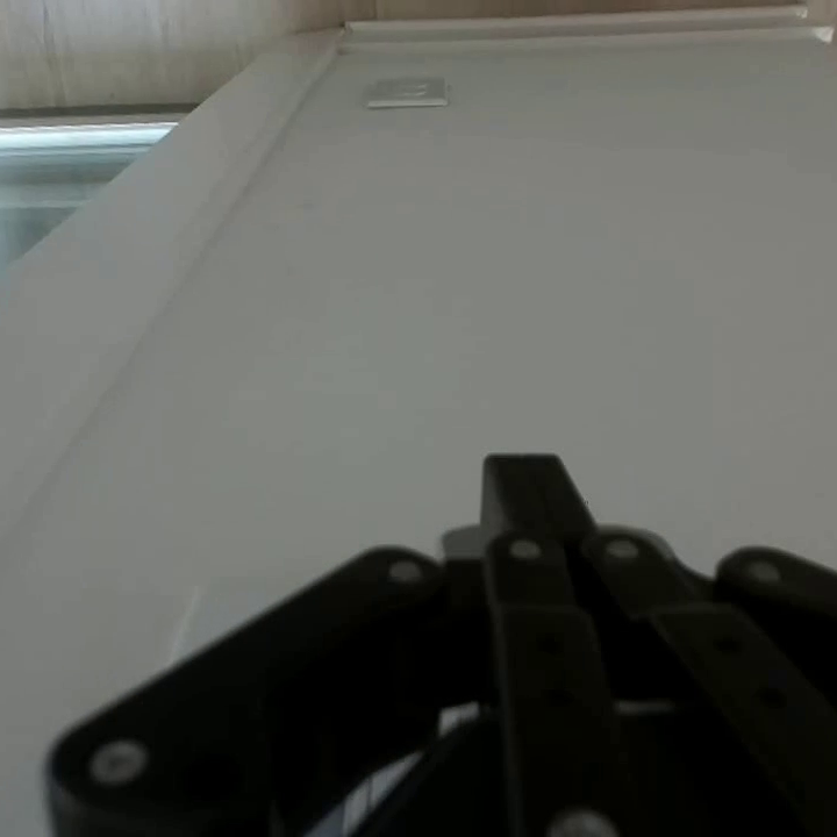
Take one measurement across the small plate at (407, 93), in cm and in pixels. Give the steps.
Real span ≈ 7.4 cm
Opposite edges: (366, 94), (446, 92)
Apparent span = √((446 - 366)² + (94 - 92)²) = 80 px
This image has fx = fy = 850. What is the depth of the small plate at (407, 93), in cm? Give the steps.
Distance = focal length · real span / apparent span = 850 · 7.4 / 80 = 78.6 cm
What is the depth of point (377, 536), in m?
0.237
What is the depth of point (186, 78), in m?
1.231
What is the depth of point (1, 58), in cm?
123.7
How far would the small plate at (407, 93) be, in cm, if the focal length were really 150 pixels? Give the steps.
Distance = focal length · real span / apparent span = 150 · 7.4 / 80 = 13.9 cm
